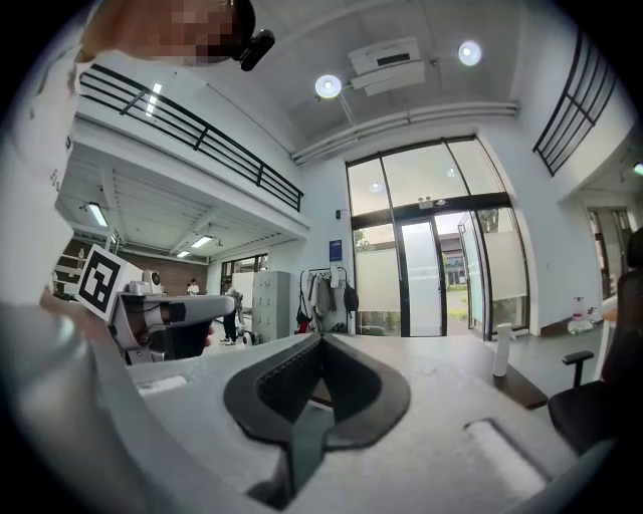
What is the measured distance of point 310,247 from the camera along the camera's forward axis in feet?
11.21

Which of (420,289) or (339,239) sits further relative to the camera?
(339,239)

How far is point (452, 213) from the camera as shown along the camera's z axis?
2334 mm

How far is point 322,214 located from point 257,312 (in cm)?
276.4

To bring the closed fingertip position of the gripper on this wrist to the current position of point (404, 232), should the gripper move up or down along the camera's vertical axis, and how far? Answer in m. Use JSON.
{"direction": "up", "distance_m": 0.581}

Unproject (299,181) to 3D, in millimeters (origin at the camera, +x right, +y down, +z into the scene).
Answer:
(-626, -2162, 3937)

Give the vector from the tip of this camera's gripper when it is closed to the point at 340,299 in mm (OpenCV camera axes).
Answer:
(347, 734, 2777)

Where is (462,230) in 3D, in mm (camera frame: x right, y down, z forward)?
(2812, -577, 2401)

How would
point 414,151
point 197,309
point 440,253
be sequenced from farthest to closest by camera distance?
1. point 414,151
2. point 440,253
3. point 197,309

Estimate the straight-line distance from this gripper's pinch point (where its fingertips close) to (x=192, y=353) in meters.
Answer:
0.18

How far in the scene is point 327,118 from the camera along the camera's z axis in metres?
3.27

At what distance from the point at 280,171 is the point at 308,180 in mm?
830

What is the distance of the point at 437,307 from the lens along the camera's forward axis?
7.500ft

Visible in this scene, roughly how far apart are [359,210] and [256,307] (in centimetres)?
331.0

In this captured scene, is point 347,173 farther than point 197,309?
Yes

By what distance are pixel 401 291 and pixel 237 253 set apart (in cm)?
493.3

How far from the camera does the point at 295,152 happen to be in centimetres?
366.2

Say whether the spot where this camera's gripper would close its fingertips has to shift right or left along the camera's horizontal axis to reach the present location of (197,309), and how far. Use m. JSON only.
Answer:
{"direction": "left", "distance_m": 0.131}

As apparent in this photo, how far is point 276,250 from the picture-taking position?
3960mm

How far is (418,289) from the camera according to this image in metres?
2.51

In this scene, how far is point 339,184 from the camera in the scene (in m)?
3.37

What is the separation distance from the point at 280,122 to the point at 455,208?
444.3 cm

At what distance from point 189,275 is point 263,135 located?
5612 mm

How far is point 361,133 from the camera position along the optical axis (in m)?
2.94

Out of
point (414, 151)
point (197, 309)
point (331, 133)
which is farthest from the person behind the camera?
point (331, 133)

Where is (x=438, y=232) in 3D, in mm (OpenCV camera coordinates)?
(2215, -510, 2485)

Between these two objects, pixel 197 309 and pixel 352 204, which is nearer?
pixel 197 309
